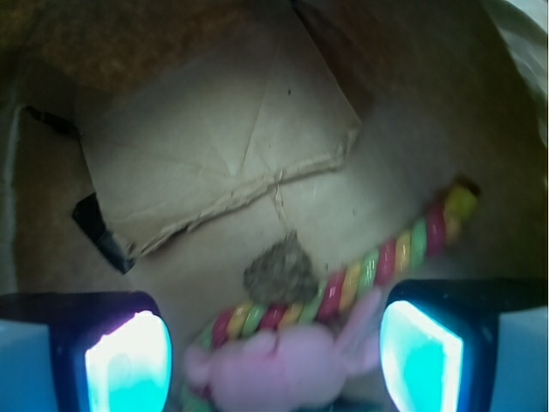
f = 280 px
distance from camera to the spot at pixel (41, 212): 13.6 centimeters.
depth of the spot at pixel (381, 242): 16.0 centimeters.
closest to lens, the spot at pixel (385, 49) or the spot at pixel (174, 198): The spot at pixel (385, 49).
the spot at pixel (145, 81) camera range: 17.4 centimeters.
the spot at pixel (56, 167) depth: 15.5 centimeters.
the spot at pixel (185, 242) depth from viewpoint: 17.1 centimeters.
